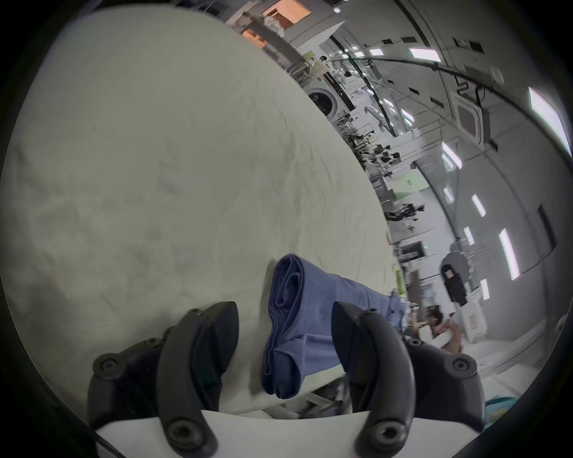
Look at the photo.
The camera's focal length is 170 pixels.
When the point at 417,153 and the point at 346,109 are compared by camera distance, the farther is the point at 417,153.
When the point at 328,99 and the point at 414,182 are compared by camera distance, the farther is the point at 414,182.
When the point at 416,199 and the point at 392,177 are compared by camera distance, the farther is the point at 392,177.
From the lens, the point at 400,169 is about 619 centimeters away.
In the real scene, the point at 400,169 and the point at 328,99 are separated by 661 centimeters, point to point.
